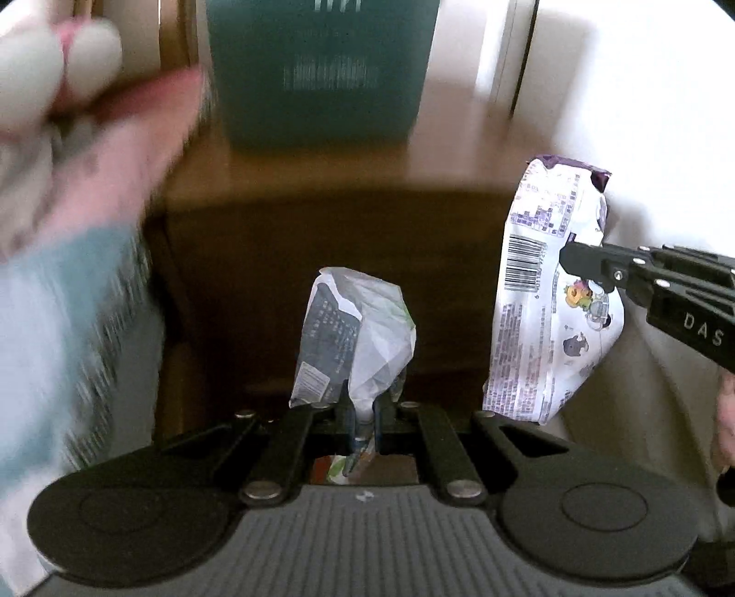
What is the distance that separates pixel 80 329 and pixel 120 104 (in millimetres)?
362

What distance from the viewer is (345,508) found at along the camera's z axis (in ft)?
0.182

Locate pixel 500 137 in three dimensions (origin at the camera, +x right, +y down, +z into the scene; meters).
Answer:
(0.179, -0.220, 0.363)

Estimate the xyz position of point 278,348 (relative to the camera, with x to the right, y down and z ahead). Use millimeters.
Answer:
(-105, 47, 436)

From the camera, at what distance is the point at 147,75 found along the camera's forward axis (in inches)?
13.67

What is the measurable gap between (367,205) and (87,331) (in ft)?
0.834

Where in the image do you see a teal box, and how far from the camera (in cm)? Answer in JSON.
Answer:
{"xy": [322, 69], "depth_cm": 23.8}

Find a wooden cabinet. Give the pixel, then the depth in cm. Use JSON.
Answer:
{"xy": [414, 276], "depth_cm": 37.5}

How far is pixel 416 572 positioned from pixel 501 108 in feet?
2.365

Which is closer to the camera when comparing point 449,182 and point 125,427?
point 125,427

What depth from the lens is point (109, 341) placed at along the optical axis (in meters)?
0.214

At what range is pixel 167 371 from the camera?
33.1 cm

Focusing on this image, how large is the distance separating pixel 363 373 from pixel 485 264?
30.3cm

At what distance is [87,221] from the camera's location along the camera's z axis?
22.9 cm

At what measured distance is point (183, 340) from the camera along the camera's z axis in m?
0.375

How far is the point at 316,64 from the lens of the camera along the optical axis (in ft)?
0.765

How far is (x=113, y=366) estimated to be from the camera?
218 mm

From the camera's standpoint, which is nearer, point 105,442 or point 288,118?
point 105,442

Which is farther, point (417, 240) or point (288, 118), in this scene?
point (417, 240)
